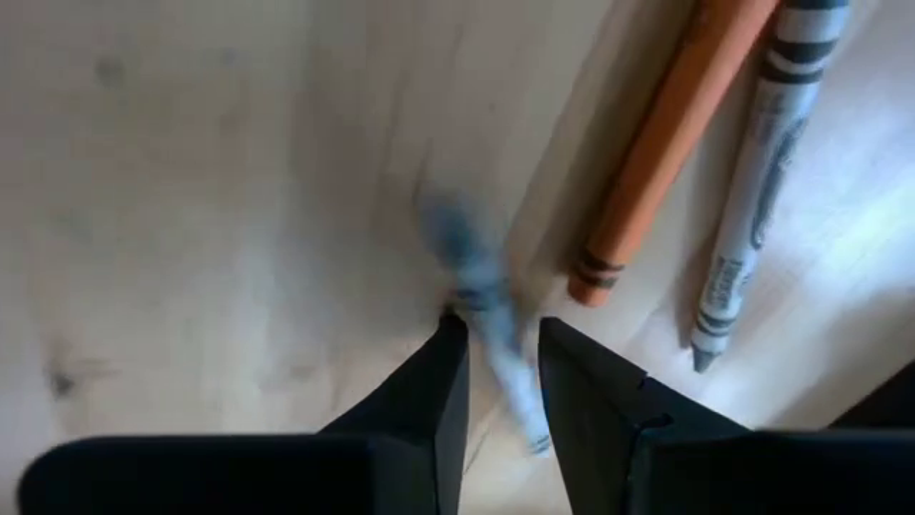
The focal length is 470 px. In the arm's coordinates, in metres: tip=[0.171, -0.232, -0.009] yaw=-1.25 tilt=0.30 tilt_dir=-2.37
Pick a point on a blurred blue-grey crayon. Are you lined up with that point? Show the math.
Blurred blue-grey crayon: pixel (486, 322)
Where the gripper would land: (508, 325)
Gap right in the picture ≈ -0.005 m
Gap up in the picture ≈ 0.002 m
Picture right, in the arm's axes = (cos(yaw), sin(yaw)) = (cos(-1.25), sin(-1.25)) = (0.315, -0.949)
Picture up, in the arm's axes = (-sin(yaw), cos(yaw)) = (0.949, 0.315)
Move = gap right × picture right + gap up × picture up = -0.005 × (0.315, -0.949) + 0.002 × (0.949, 0.315) = (0.000, 0.005) m
Target = tip + move = (0.171, -0.232) + (0.000, 0.005) = (0.171, -0.227) m
Distance to move = √(0.000² + 0.005²) = 0.005 m
Lined up (within 0.02 m)? 0.005 < 0.02, so yes
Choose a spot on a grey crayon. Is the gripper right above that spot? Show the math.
Grey crayon: pixel (757, 170)
Where the gripper would land: (508, 325)
Gap right in the picture ≈ 0.045 m
Gap up in the picture ≈ 0.041 m
Picture right, in the arm's axes = (cos(yaw), sin(yaw)) = (cos(-1.25), sin(-1.25)) = (0.315, -0.949)
Picture up, in the arm's axes = (-sin(yaw), cos(yaw)) = (0.949, 0.315)
Move = gap right × picture right + gap up × picture up = 0.045 × (0.315, -0.949) + 0.041 × (0.949, 0.315) = (0.053, -0.030) m
Target = tip + move = (0.171, -0.232) + (0.053, -0.030) = (0.224, -0.262) m
Distance to move = √(0.053² + (-0.030)²) = 0.061 m
Lined up (within 0.02 m)? 0.061 ≥ 0.02, so no
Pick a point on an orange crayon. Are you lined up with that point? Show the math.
Orange crayon: pixel (658, 143)
Where the gripper would land: (508, 325)
Gap right in the picture ≈ 0.022 m
Gap up in the picture ≈ 0.047 m
Picture right, in the arm's axes = (cos(yaw), sin(yaw)) = (cos(-1.25), sin(-1.25)) = (0.315, -0.949)
Picture up, in the arm's axes = (-sin(yaw), cos(yaw)) = (0.949, 0.315)
Move = gap right × picture right + gap up × picture up = 0.022 × (0.315, -0.949) + 0.047 × (0.949, 0.315) = (0.052, -0.006) m
Target = tip + move = (0.171, -0.232) + (0.052, -0.006) = (0.223, -0.238) m
Distance to move = √(0.052² + (-0.006)²) = 0.052 m
Lined up (within 0.02 m)? 0.052 ≥ 0.02, so no
